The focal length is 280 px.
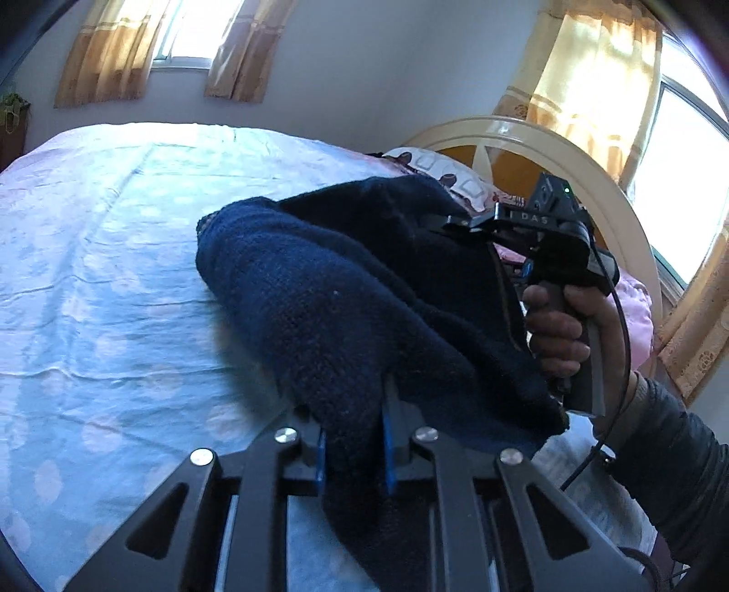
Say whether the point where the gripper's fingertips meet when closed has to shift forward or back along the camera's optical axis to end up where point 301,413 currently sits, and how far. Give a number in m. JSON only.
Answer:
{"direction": "back", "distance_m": 0.038}

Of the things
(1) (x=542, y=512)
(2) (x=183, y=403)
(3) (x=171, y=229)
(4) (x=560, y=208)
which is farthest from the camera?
(3) (x=171, y=229)

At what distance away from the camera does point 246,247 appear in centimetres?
13.6

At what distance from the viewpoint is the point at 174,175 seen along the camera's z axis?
386 mm

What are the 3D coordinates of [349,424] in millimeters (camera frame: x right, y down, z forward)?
(-3, 39, 88)

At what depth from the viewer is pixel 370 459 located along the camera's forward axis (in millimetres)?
88

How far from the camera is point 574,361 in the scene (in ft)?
0.595

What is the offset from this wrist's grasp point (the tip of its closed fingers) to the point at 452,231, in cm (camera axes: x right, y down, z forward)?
(8.5, -10.4, 10.2)

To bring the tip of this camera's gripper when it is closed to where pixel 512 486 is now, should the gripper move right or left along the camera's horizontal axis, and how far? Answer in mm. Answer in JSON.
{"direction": "right", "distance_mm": 40}

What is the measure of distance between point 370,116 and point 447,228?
6.885ft

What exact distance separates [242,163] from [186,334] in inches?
19.68

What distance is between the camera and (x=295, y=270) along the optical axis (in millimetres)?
119

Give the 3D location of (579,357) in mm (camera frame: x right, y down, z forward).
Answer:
(190, 41, 179)

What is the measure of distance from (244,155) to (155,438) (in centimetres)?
66.8

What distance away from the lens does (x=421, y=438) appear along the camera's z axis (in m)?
0.075

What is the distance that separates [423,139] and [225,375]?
66.49 inches

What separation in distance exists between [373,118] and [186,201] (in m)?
2.020

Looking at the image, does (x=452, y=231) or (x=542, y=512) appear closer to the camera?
(x=542, y=512)

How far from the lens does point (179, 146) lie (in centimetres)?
49.2

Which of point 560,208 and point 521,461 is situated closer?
point 521,461

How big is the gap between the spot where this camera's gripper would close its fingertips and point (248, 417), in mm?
87

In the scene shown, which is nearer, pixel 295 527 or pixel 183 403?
pixel 295 527

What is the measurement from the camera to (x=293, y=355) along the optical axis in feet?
0.327

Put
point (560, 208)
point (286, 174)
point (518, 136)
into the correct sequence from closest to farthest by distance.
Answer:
point (560, 208)
point (286, 174)
point (518, 136)

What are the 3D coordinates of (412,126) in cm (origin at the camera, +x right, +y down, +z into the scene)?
(35.5, -118.1, 150.7)

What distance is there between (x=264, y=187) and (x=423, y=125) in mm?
1447

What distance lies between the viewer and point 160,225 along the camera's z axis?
27.0 cm
